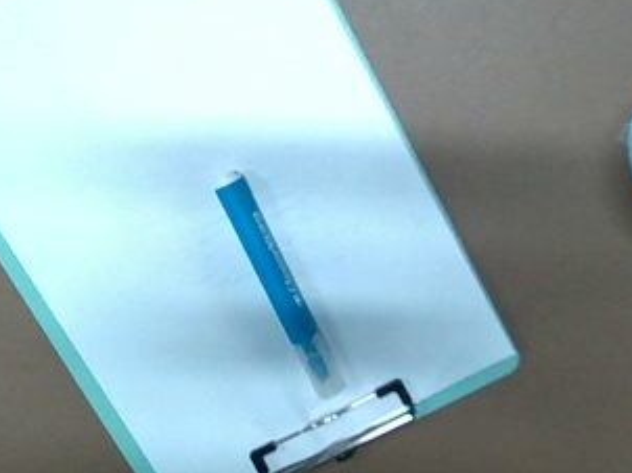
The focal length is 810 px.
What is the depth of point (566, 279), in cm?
43.5
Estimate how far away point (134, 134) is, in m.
0.419
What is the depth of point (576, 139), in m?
0.419
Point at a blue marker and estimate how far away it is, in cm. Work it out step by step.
Location: (237, 197)
Edges: (228, 180), (332, 392)
Size in the image = √((332 - 228)² + (392 - 180)²) = 236 px
Actual size ≈ 13.0 cm
Distance = focal length × actual size / size in the image = 810 × 13.0 / 236 = 44.6 cm
